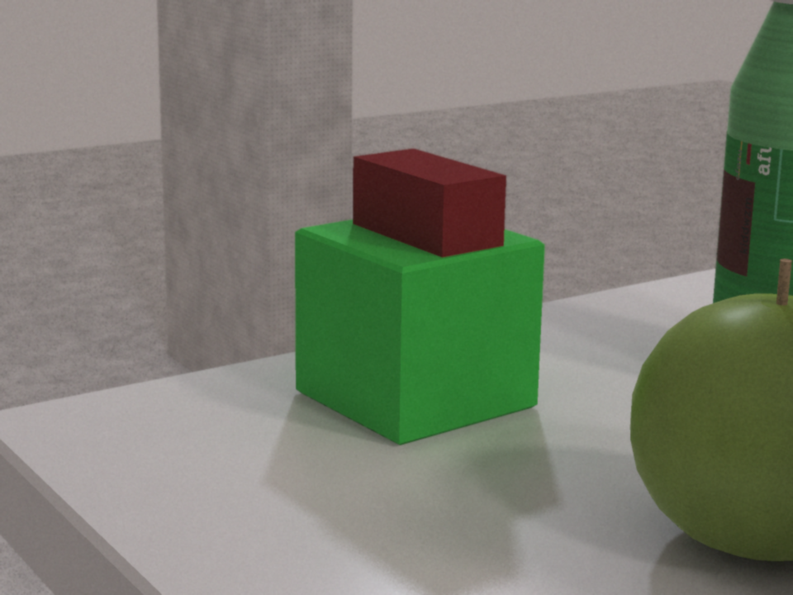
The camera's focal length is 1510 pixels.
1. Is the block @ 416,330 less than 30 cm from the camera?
Nope.
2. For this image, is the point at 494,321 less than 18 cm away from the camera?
Nope.
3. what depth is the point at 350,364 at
Approximately 42.1 cm.
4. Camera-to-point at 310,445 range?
Approximately 40.9 cm.
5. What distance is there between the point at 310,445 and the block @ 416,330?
Approximately 4.3 cm.
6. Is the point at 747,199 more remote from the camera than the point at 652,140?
Nope.
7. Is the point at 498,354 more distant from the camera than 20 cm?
Yep.
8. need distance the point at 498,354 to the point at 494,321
Approximately 1.0 cm.
